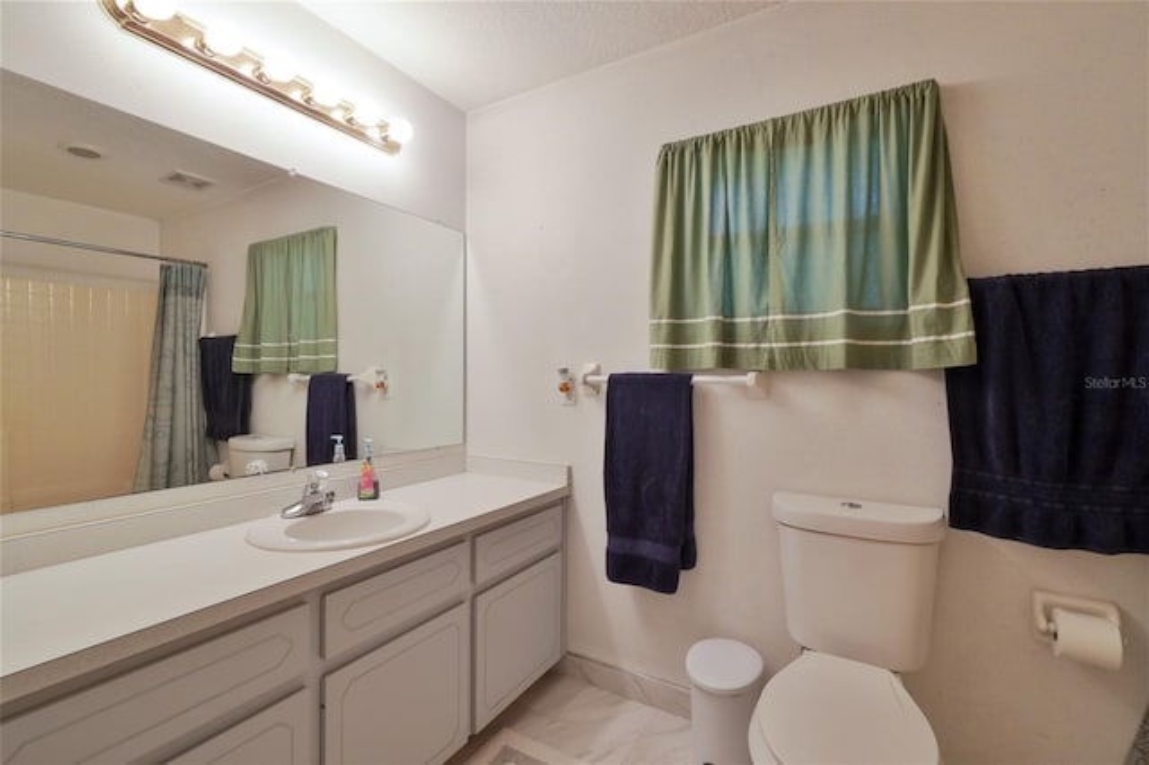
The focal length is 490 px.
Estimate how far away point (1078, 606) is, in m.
1.246
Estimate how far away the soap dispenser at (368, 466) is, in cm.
171.6
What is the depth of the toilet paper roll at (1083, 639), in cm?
116.4
